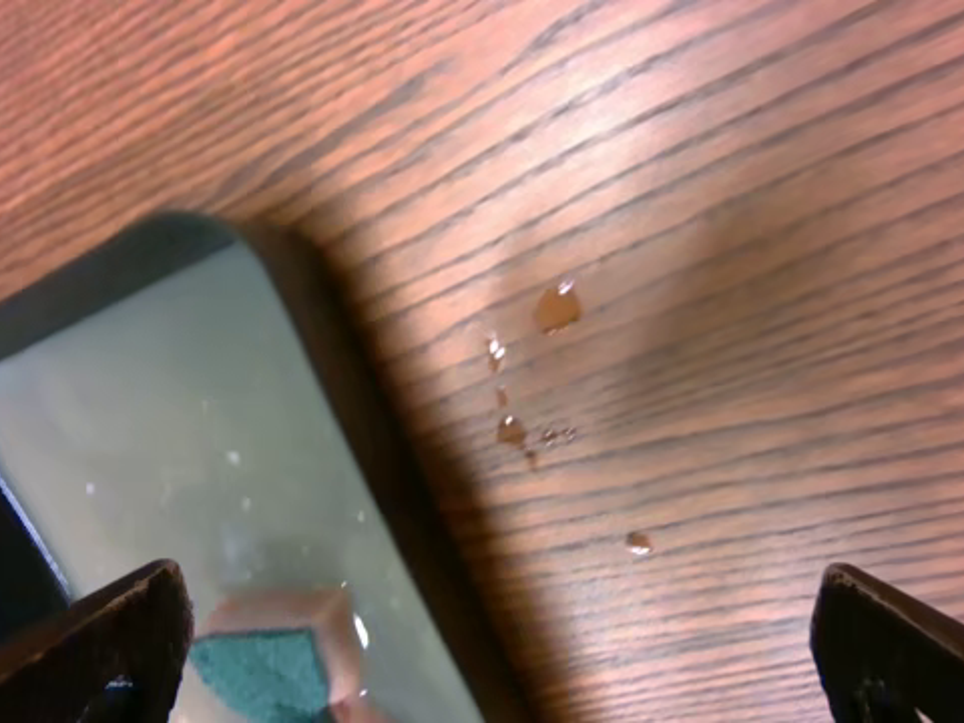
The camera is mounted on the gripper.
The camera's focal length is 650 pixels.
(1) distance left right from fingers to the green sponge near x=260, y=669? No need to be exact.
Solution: 8 centimeters left
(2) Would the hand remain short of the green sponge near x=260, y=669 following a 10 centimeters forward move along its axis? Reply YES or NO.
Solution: NO
